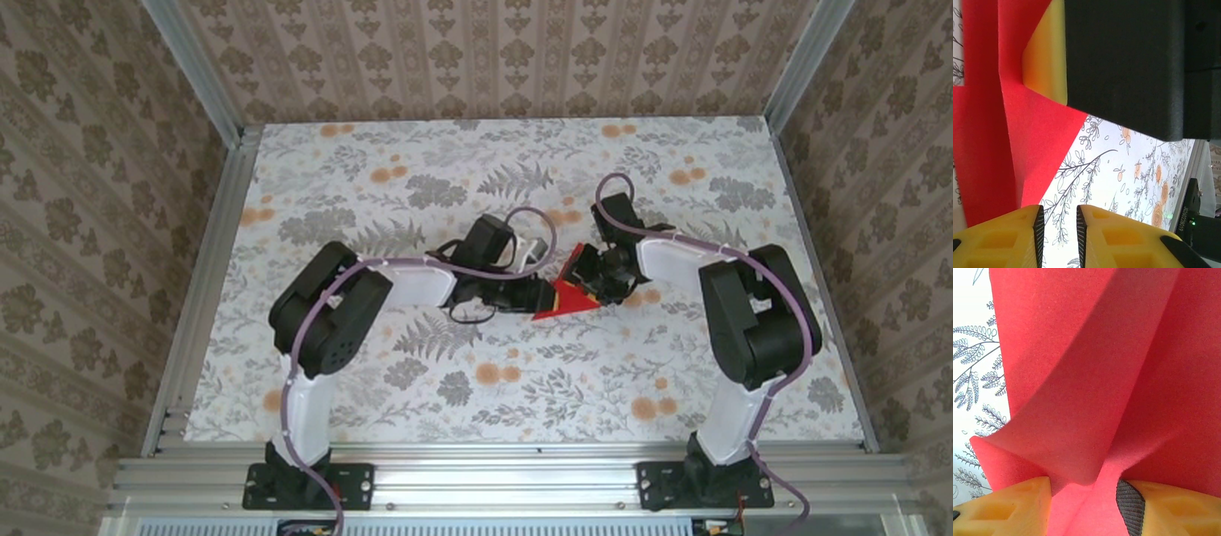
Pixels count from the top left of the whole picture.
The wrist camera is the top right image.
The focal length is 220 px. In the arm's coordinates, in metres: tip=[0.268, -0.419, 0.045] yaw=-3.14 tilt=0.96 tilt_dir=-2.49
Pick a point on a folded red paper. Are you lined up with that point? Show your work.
Folded red paper: pixel (1015, 145)
Where the gripper would land if lowered vertically: (1022, 204)
Offset right in the image ≈ -0.006 m
Offset up in the image ≈ 0.030 m
Image right, in the arm's axes = (cos(yaw), sin(yaw)) = (cos(-3.14), sin(-3.14)) = (-1.000, -0.002)
Image up, in the arm's axes = (-sin(yaw), cos(yaw)) = (0.002, -1.000)
Move = offset right * image right + offset up * image up = -0.006 * (-1.000, -0.002) + 0.030 * (0.002, -1.000) = (0.006, -0.030) m
Goal = tip + move = (0.268, -0.419) + (0.006, -0.030) = (0.274, -0.449) m
Distance to move = sqrt(0.006^2 + (-0.030)^2) = 0.031 m
Lined up (within 0.02 m)? 0.031 >= 0.02, so no
